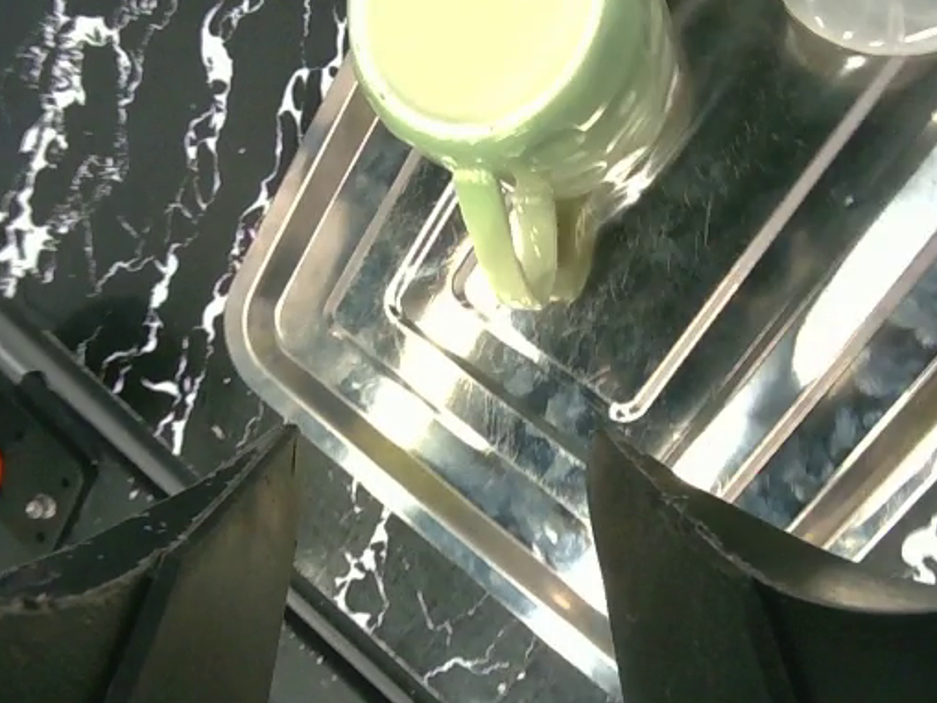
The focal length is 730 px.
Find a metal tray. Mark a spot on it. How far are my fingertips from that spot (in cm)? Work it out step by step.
Where the fingertips would meet: at (443, 443), depth: about 14.9 cm
Metal tray: at (799, 323), depth: about 24.4 cm
Forward = object depth - fingertip depth = 24.4 - 14.9 = 9.5 cm
Right of the fingertips: about 12.0 cm
Down from the fingertips: about -2.8 cm
Straight-line distance = sqrt(forward^2 + right^2 + down^2) = sqrt(9.5^2 + 12.0^2 + (-2.8)^2) = 15.6 cm
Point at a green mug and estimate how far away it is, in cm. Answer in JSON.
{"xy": [508, 19], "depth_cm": 18.1}
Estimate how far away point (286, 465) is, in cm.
13.4
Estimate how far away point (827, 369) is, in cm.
24.2
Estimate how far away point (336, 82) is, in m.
0.29
